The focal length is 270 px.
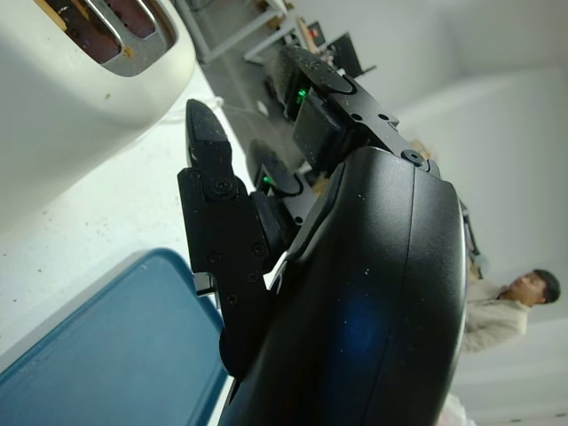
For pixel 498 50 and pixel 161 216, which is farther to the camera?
pixel 498 50

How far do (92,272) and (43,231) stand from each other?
48 millimetres

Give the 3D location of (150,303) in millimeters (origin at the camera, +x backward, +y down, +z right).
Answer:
(-252, 90, -118)

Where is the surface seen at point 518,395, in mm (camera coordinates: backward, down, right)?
(-2823, 2074, 2709)

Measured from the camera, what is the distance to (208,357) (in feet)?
0.943

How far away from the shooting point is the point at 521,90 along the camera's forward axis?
8.688ft

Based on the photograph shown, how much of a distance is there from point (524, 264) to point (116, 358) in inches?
157.80

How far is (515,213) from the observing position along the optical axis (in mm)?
2860

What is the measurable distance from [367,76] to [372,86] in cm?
13.0

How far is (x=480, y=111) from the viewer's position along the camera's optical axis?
282.4 centimetres

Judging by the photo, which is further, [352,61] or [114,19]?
[352,61]

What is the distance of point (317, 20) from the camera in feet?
10.997

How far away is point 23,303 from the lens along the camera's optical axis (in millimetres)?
174

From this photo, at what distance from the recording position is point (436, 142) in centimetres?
304.0

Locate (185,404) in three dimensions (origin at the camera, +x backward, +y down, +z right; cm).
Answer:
(-24.8, 18.3, -8.3)

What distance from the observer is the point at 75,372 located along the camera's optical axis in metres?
0.184

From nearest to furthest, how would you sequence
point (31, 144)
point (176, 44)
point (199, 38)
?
point (31, 144), point (176, 44), point (199, 38)

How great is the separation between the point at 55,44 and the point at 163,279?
0.233 m

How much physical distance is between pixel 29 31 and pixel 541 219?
3.980 meters

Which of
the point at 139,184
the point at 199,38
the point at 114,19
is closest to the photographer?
the point at 114,19

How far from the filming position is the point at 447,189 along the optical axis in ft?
0.226

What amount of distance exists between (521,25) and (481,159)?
1.354 metres

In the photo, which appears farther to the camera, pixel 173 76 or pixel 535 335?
pixel 535 335
